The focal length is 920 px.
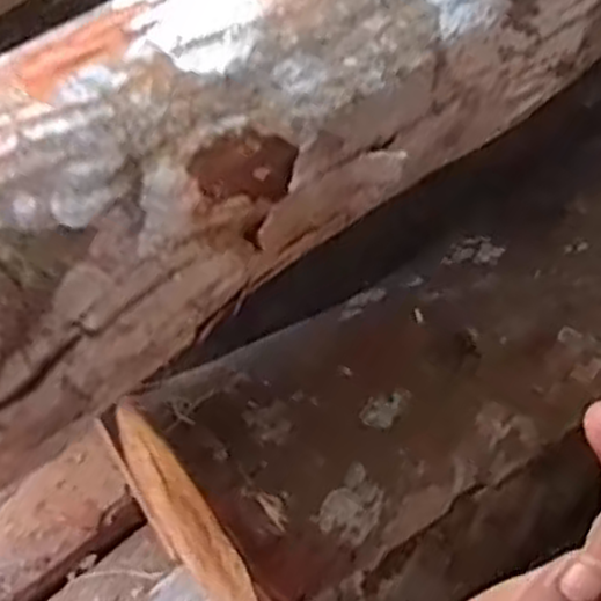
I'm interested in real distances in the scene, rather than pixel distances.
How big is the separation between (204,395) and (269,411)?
0.118 feet

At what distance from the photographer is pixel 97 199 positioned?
343 mm

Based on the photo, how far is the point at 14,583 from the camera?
0.79m

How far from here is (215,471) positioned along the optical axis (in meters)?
0.47

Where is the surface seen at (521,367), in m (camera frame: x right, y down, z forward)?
(0.128, 0.039, 0.539)

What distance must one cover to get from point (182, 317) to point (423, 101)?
149 mm

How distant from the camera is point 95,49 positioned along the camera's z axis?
0.37 meters

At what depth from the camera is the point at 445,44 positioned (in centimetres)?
41.8

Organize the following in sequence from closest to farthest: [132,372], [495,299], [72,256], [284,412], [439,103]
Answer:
[72,256] → [132,372] → [439,103] → [284,412] → [495,299]

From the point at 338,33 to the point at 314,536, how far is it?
25.6 cm

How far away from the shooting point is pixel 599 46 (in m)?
0.49

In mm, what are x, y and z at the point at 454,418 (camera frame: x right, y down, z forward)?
(86, 65, 518)

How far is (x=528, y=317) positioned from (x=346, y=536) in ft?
0.55

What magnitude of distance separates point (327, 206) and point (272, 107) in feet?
0.19

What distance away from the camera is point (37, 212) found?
12.93 inches

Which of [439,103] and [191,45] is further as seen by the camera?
[439,103]

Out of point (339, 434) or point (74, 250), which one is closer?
point (74, 250)

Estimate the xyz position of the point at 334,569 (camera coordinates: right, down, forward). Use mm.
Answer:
(18, 143, 498)

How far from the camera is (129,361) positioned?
14.78 inches

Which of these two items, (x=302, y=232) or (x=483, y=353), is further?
(x=483, y=353)

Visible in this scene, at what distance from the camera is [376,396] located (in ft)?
1.68

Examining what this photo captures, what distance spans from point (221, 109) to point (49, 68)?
0.232 ft

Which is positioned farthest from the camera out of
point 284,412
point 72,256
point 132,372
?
point 284,412
